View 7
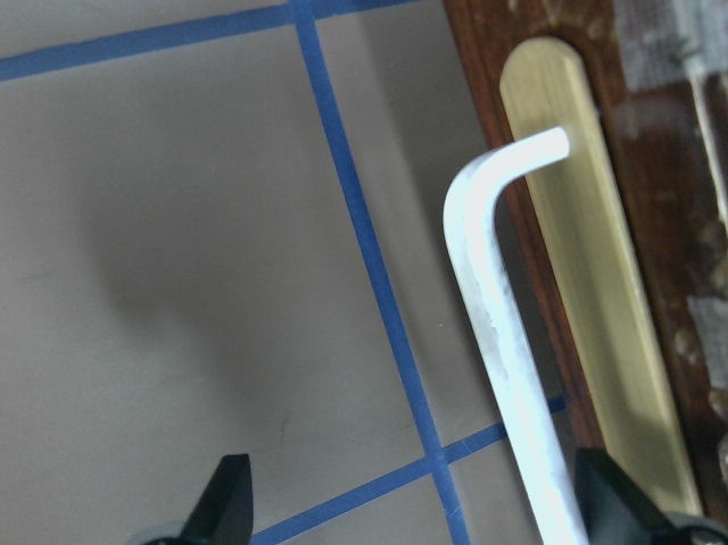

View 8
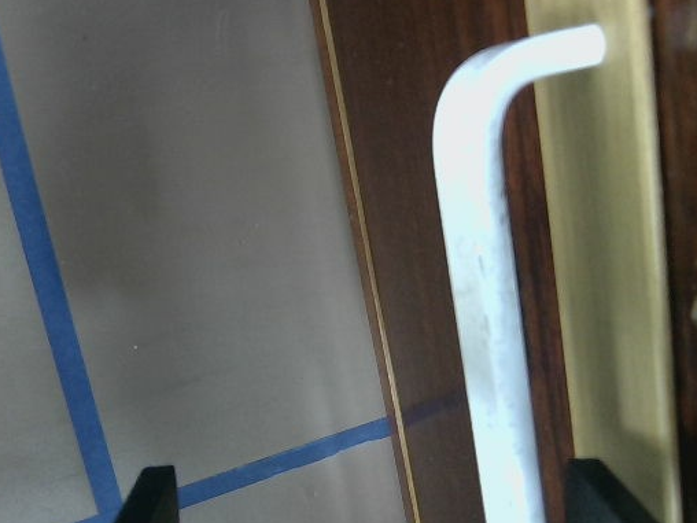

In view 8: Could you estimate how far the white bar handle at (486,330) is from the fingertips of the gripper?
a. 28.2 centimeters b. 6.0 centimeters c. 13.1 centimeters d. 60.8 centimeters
b
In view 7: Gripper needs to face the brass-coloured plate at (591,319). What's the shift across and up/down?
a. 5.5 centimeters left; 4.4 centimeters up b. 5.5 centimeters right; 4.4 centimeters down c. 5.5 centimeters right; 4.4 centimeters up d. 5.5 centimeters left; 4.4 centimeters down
c
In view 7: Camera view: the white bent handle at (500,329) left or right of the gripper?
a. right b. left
a
